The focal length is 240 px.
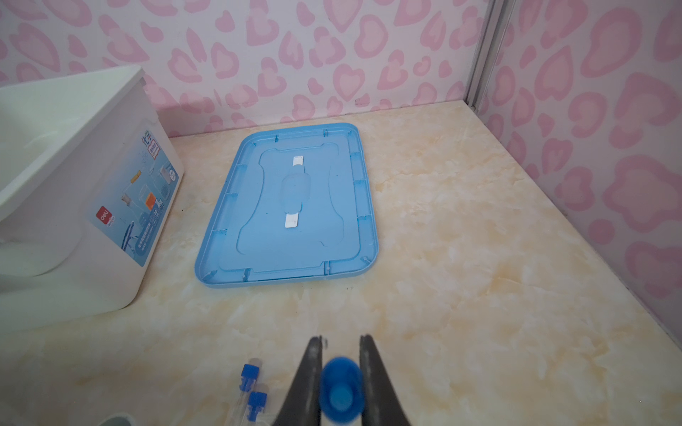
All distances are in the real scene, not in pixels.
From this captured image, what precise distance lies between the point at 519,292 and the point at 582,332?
59 millimetres

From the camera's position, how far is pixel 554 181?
1.335 ft

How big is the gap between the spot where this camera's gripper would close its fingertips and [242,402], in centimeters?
20.5

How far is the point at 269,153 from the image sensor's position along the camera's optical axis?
0.481 meters

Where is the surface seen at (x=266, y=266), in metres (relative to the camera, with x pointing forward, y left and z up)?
(0.317, 0.096, -0.066)

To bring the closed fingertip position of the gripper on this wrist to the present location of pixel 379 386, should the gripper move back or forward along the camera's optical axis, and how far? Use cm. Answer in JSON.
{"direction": "back", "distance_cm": 2.7}

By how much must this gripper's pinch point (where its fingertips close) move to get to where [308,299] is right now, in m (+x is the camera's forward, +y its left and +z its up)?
(0.195, 0.037, -0.047)

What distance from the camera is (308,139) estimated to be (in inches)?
19.60

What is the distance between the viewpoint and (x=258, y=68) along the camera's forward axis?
0.520 meters

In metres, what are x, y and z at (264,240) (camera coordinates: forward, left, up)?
(0.344, 0.108, -0.037)

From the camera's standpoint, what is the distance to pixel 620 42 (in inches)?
11.78

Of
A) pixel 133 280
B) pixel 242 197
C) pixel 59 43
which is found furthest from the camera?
pixel 59 43

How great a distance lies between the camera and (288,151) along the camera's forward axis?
1.569 feet

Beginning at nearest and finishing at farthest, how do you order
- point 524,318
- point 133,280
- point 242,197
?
point 524,318 → point 133,280 → point 242,197

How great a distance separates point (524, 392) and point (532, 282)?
0.113m

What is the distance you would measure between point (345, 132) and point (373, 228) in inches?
9.74

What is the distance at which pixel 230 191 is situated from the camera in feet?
1.366

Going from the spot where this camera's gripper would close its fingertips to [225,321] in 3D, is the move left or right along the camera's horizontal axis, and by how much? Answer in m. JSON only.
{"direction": "left", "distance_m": 0.133}

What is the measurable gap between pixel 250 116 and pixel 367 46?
0.310m

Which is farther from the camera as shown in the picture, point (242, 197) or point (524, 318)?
point (242, 197)

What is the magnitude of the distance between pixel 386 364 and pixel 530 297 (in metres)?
0.178

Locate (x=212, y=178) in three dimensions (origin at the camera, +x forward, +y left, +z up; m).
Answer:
(0.456, 0.241, 0.063)

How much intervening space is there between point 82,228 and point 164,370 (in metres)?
0.162

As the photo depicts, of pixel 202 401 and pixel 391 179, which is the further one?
pixel 391 179

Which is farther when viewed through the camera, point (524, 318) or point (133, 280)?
point (133, 280)

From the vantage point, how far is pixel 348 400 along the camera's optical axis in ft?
0.244

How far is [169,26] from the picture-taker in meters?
0.461
